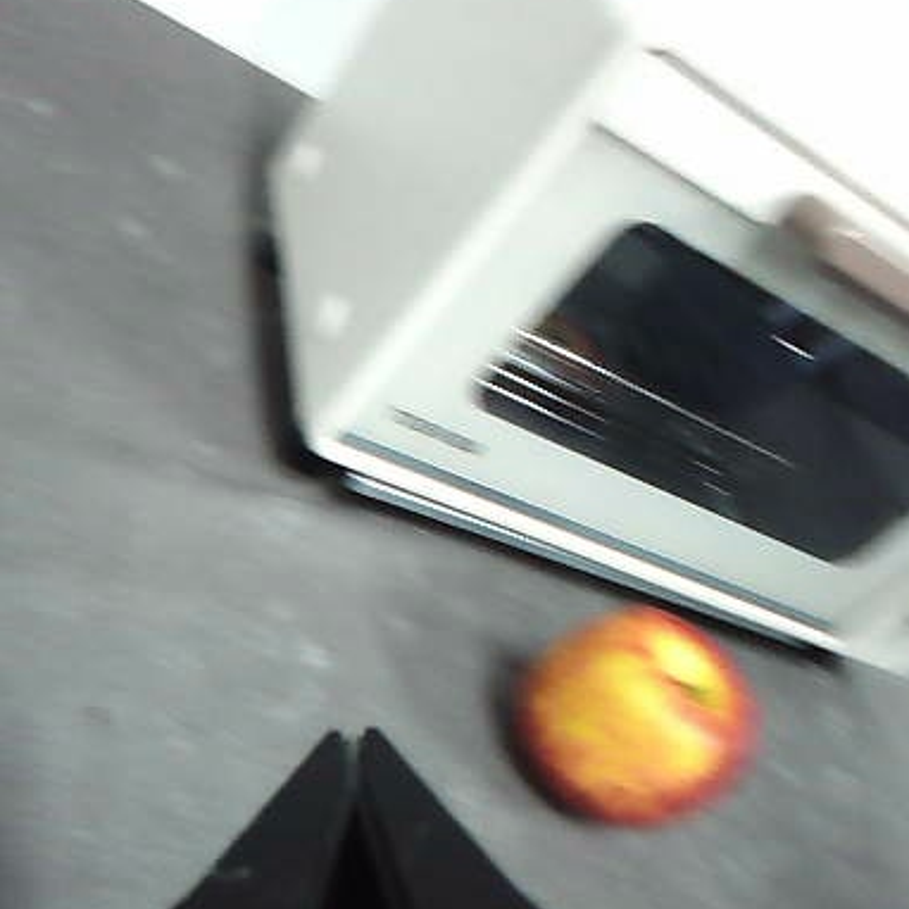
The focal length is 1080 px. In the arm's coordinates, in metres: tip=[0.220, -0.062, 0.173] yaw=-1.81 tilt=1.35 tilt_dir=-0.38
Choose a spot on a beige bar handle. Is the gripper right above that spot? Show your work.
Beige bar handle: at (843, 246)
Where the gripper would land: below the image
Offset right in the image ≈ 0.141 m
Offset up in the image ≈ 0.227 m
Image right, in the arm's axes = (cos(yaw), sin(yaw)) = (cos(-1.81), sin(-1.81)) = (-0.237, -0.972)
Image up, in the arm's axes = (-sin(yaw), cos(yaw)) = (0.972, -0.237)
Move = offset right × image right + offset up × image up = 0.141 × (-0.237, -0.972) + 0.227 × (0.972, -0.237) = (0.187, -0.191) m
Goal = tip + move = (0.220, -0.062) + (0.187, -0.191) = (0.407, -0.253) m
Distance to move = √(0.187² + (-0.191)²) = 0.267 m
Lined up (within 0.02 m)? 0.267 ≥ 0.02, so no
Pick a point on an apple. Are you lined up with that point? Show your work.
Apple: at (636, 712)
Where the gripper would land: below the image
Offset right in the image ≈ 0.162 m
Offset up in the image ≈ 0.163 m
Image right, in the arm's axes = (cos(yaw), sin(yaw)) = (cos(-1.81), sin(-1.81)) = (-0.237, -0.972)
Image up, in the arm's axes = (-sin(yaw), cos(yaw)) = (0.972, -0.237)
Move = offset right × image right + offset up × image up = 0.162 × (-0.237, -0.972) + 0.163 × (0.972, -0.237) = (0.120, -0.196) m
Goal = tip + move = (0.220, -0.062) + (0.120, -0.196) = (0.340, -0.258) m
Distance to move = √(0.120² + (-0.196)²) = 0.230 m
Lined up (within 0.02 m)? 0.230 ≥ 0.02, so no
